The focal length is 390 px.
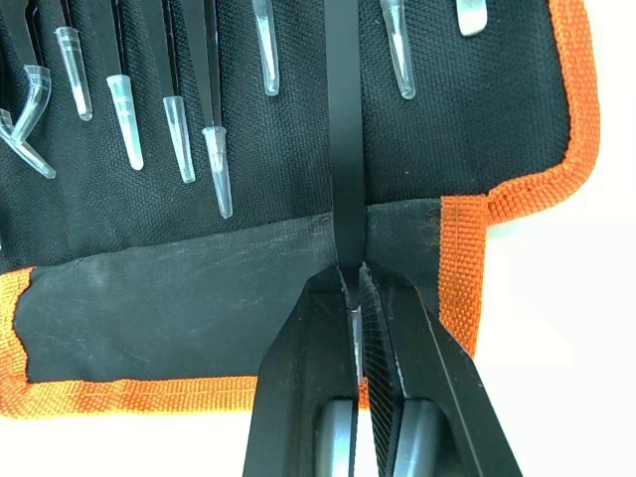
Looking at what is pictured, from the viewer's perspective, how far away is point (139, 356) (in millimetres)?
118

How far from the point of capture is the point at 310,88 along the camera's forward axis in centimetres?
10.0

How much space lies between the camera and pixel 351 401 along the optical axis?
0.058 metres

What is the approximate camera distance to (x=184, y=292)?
0.112 meters

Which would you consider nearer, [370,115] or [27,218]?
[370,115]

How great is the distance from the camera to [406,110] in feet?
0.311

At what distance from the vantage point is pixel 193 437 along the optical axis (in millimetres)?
118

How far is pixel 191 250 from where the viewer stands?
0.111m

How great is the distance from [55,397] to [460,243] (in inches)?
5.21

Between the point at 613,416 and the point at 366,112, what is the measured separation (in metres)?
0.095

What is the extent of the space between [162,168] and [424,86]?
7.6 centimetres

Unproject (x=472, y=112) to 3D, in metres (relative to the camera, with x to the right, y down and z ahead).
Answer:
(0.037, -0.030, 0.093)

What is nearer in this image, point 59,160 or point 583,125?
point 583,125

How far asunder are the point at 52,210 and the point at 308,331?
0.104 metres

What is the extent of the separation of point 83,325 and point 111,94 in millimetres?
71

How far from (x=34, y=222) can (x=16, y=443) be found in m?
0.080

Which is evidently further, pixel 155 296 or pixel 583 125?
pixel 155 296

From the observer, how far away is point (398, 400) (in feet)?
0.191

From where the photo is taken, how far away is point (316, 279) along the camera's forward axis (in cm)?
8.8

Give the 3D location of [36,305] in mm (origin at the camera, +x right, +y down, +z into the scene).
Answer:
(-91, 22, 126)

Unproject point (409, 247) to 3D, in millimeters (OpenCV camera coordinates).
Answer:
(23, 3, 98)
